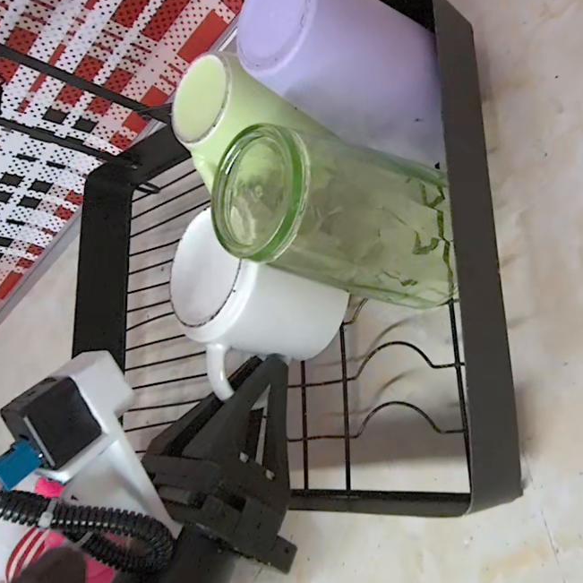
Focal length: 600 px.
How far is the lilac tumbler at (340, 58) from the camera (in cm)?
32.7
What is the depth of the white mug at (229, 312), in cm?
37.8
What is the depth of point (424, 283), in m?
0.357
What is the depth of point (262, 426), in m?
0.375
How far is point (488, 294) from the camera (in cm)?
33.8
